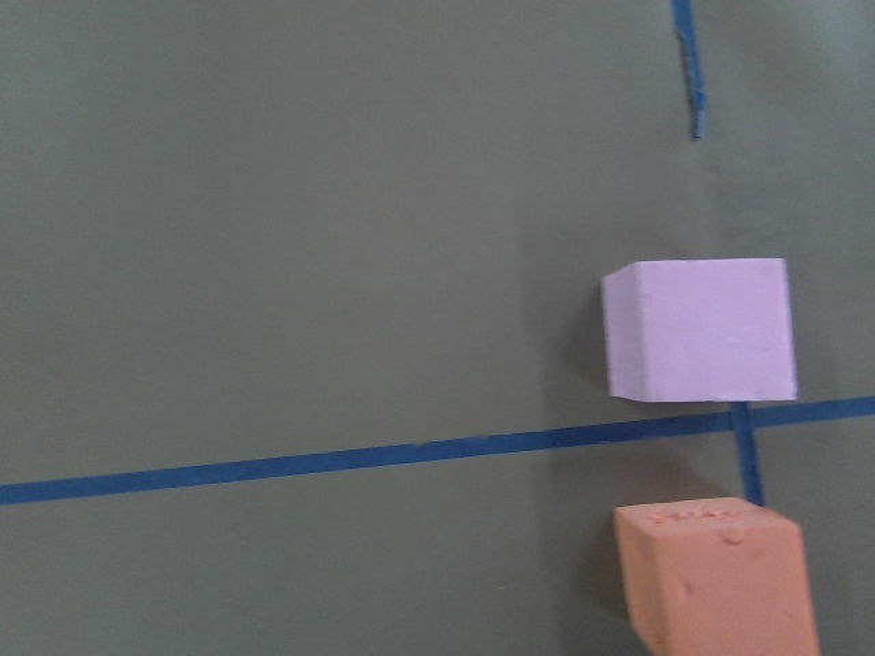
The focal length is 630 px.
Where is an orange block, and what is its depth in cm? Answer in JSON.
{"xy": [715, 574], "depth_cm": 25.9}
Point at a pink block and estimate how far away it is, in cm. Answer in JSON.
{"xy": [700, 328], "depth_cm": 26.5}
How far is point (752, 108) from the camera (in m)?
0.330
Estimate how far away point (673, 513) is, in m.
0.298
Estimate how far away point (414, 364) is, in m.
0.324
